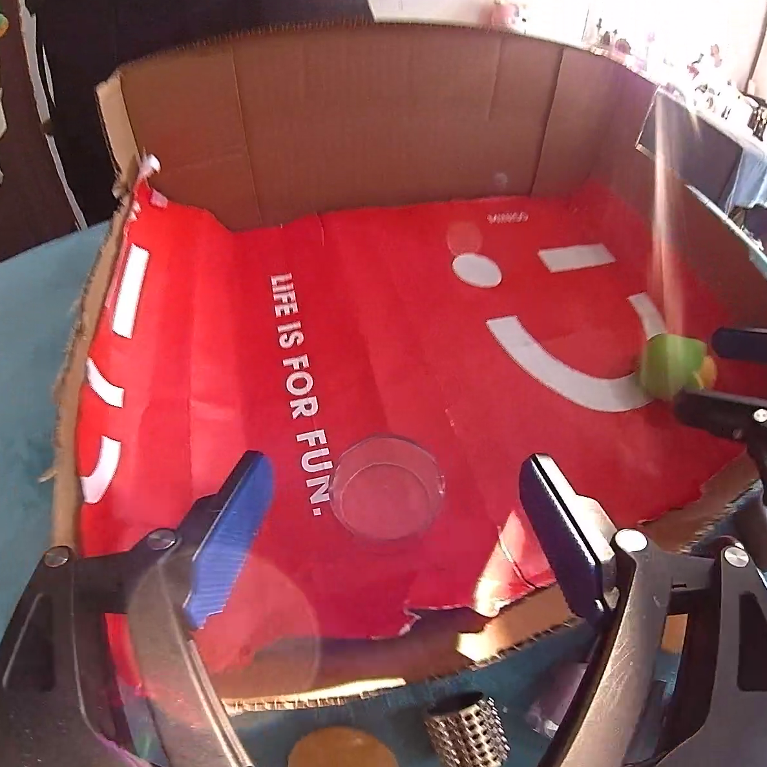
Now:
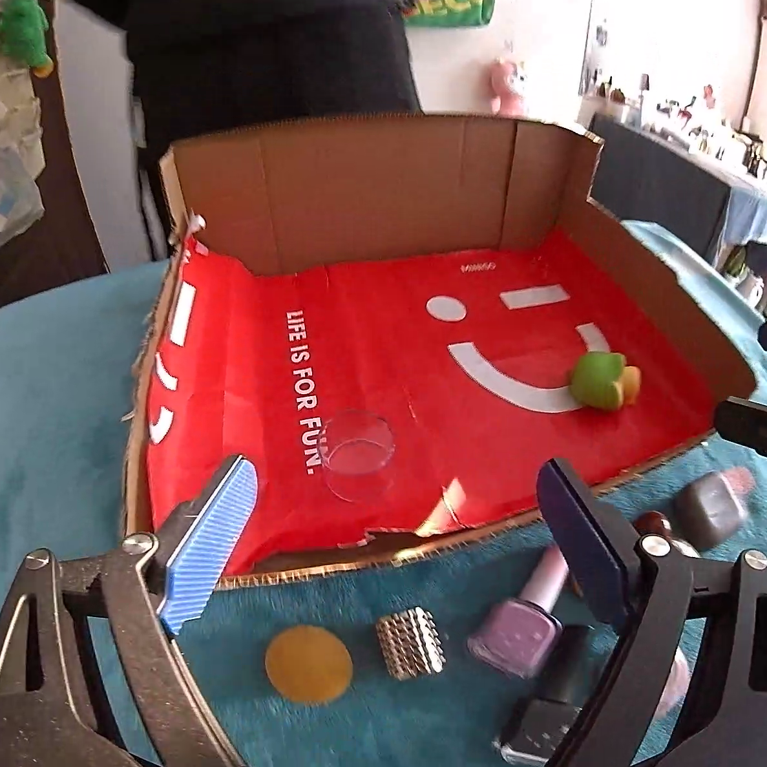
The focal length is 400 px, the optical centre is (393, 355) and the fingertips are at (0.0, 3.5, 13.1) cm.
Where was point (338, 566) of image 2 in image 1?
[380, 683]
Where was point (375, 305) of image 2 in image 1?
[387, 267]
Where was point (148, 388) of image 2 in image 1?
[79, 410]
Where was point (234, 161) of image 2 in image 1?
[199, 82]
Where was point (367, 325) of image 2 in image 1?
[377, 293]
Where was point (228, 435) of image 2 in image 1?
[199, 466]
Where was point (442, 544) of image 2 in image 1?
[518, 631]
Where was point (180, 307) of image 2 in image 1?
[127, 280]
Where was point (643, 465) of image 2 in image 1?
[728, 484]
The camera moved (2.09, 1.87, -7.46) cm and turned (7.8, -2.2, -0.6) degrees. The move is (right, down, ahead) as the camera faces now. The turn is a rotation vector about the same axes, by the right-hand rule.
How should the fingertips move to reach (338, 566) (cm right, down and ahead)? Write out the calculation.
Same point in image 1: (380, 683)
Lens distortion: too large to triangulate
Estimated depth ≈ 14.8 cm
Right of the camera ≈ -2.3 cm
Down from the camera ≈ 8.7 cm
From the fingertips = (right, down, depth) - fingertips = (-2.3, 8.7, 14.8) - (0.0, 3.5, 13.1) = (-2.3, 5.2, 1.7) cm
If I closed now, would that point be between the fingertips? no
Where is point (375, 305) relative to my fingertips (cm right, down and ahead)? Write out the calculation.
Same point in image 1: (387, 267)
Lens distortion: small
With the camera's turn undone = (387, 267) rotated by (-7.8, 2.2, 0.6) degrees = (403, 323)
Disparity in x = 403 - 375 = 28 px
Pixels from centre = 403 - 393 = 10 px
Depth = (focal length * move right - pixels from centre * move ahead) / disparity = (400 * 2.09 - 10 * (-7.46)) / 28 = (836 - (-74.6)) / 28 = 910.6 / 28 = 32.5 cm
Right of the camera = (x - centre x) * depth / focal length = (375 - 393) * 32.5 / 400 = -1.5 cm
Down from the camera = (y - centre y) * depth / focal length = (305 - 355) * 32.5 / 400 = -4.1 cm
From the fingertips = (right, down, depth) - fingertips = (-1.5, -4.1, 32.5) - (0.0, 3.5, 13.1) = (-1.5, -7.6, 19.4) cm
If I closed now, would that point be between the fingertips? no
